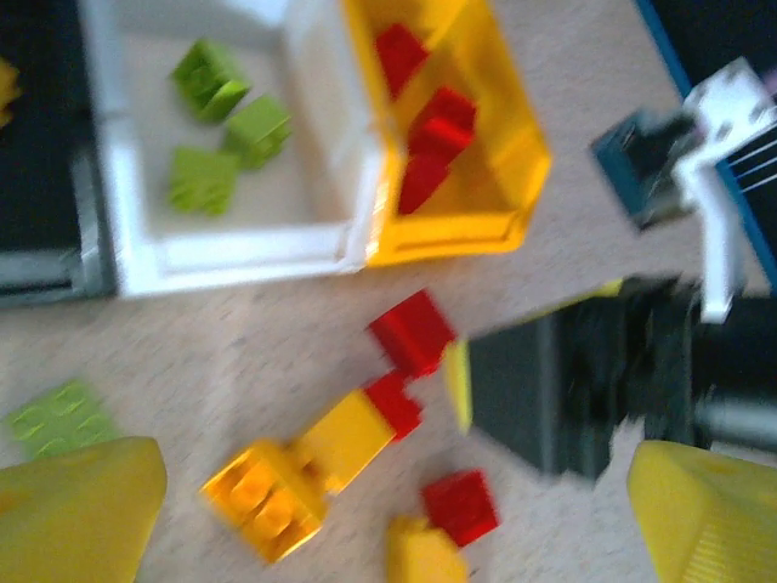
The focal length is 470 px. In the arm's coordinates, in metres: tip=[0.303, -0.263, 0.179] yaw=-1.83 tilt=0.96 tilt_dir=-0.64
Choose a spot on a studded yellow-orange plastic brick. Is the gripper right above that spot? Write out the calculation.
Studded yellow-orange plastic brick: pixel (260, 498)
Spot straight below the gripper: (247, 475)
Gap right in the image ≈ 0.006 m
Gap up in the image ≈ -0.009 m
Image right, in the arm's axes = (cos(yaw), sin(yaw)) = (cos(-1.83), sin(-1.83)) = (-0.256, -0.967)
Image up, in the arm's axes = (-sin(yaw), cos(yaw)) = (0.967, -0.256)
Move = gap right × image right + gap up × image up = 0.006 × (-0.256, -0.967) + (-0.009) × (0.967, -0.256) = (-0.010, -0.003) m
Target = tip + move = (0.303, -0.263) + (-0.010, -0.003) = (0.293, -0.266) m
Length of the move = √((-0.010)² + (-0.003)²) = 0.010 m
Lined up (within 0.02 m)? 0.010 < 0.02, so yes
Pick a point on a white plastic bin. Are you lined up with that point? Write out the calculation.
White plastic bin: pixel (231, 260)
Spot straight below the gripper: (247, 475)
Gap right in the image ≈ -0.022 m
Gap up in the image ≈ 0.096 m
Image right, in the arm's axes = (cos(yaw), sin(yaw)) = (cos(-1.83), sin(-1.83)) = (-0.256, -0.967)
Image up, in the arm's axes = (-sin(yaw), cos(yaw)) = (0.967, -0.256)
Move = gap right × image right + gap up × image up = -0.022 × (-0.256, -0.967) + 0.096 × (0.967, -0.256) = (0.098, -0.003) m
Target = tip + move = (0.303, -0.263) + (0.098, -0.003) = (0.401, -0.266) m
Length of the move = √(0.098² + (-0.003)²) = 0.098 m
Lined up (within 0.02 m)? 0.098 ≥ 0.02, so no
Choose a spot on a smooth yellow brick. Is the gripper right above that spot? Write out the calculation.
Smooth yellow brick: pixel (345, 437)
Spot straight below the gripper: (247, 475)
Gap right in the image ≈ 0.043 m
Gap up in the image ≈ 0.019 m
Image right, in the arm's axes = (cos(yaw), sin(yaw)) = (cos(-1.83), sin(-1.83)) = (-0.256, -0.967)
Image up, in the arm's axes = (-sin(yaw), cos(yaw)) = (0.967, -0.256)
Move = gap right × image right + gap up × image up = 0.043 × (-0.256, -0.967) + 0.019 × (0.967, -0.256) = (0.007, -0.046) m
Target = tip + move = (0.303, -0.263) + (0.007, -0.046) = (0.310, -0.309) m
Length of the move = √(0.007² + (-0.046)²) = 0.047 m
Lined up (within 0.02 m)? 0.047 ≥ 0.02, so no
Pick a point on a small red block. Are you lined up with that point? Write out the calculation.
Small red block: pixel (395, 401)
Spot straight below the gripper: (247, 475)
Gap right in the image ≈ 0.070 m
Gap up in the image ≈ 0.038 m
Image right, in the arm's axes = (cos(yaw), sin(yaw)) = (cos(-1.83), sin(-1.83)) = (-0.256, -0.967)
Image up, in the arm's axes = (-sin(yaw), cos(yaw)) = (0.967, -0.256)
Move = gap right × image right + gap up × image up = 0.070 × (-0.256, -0.967) + 0.038 × (0.967, -0.256) = (0.019, -0.077) m
Target = tip + move = (0.303, -0.263) + (0.019, -0.077) = (0.322, -0.340) m
Length of the move = √(0.019² + (-0.077)²) = 0.079 m
Lined up (within 0.02 m)? 0.079 ≥ 0.02, so no
